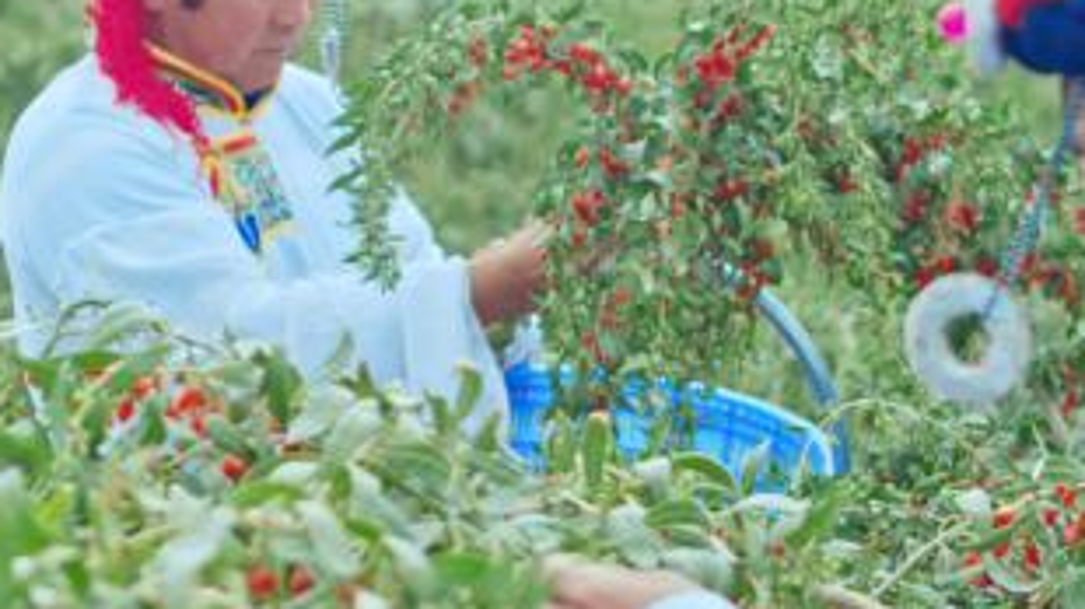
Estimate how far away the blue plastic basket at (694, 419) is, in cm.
295.7
